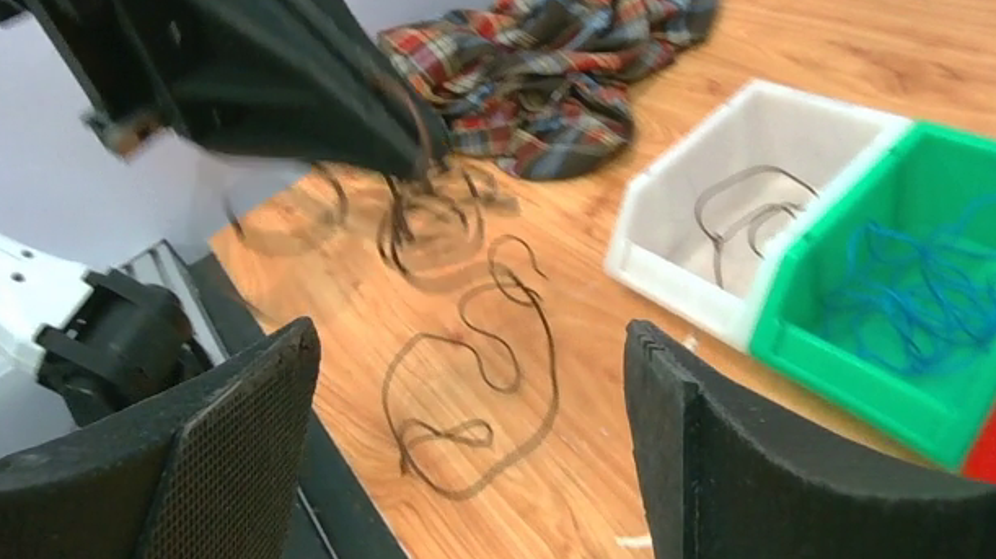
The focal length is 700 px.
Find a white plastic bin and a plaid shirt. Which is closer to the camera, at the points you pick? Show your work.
White plastic bin: pixel (807, 134), depth ~ 50.4 cm
Plaid shirt: pixel (524, 69), depth ~ 66.0 cm
Depths: 50.4 < 66.0
Closer: white plastic bin
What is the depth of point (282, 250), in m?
0.694
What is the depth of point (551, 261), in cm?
56.5
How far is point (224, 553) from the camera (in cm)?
9.7
